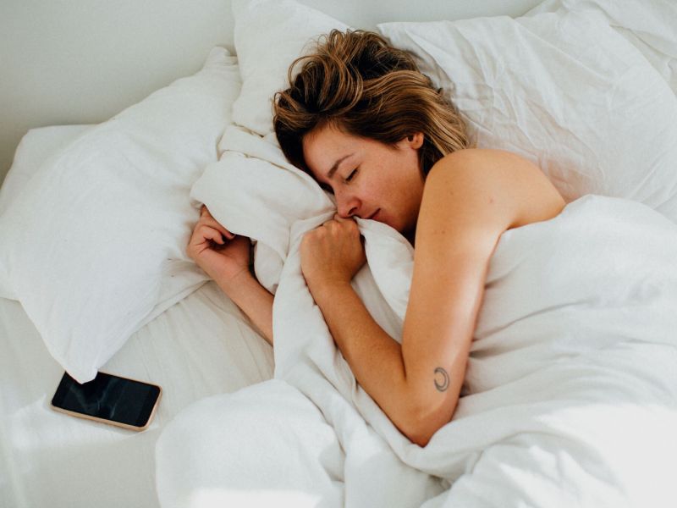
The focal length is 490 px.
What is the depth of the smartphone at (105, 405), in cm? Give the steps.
Edge pixels: (57, 386), (155, 410)
Physical size across the view ≈ 17.8 cm
Apparent size = √((155 - 57)² + (410 - 386)²) = 101 px
Depth = focal length · physical size / apparent size = 490 · 17.8 / 101 = 86.4 cm
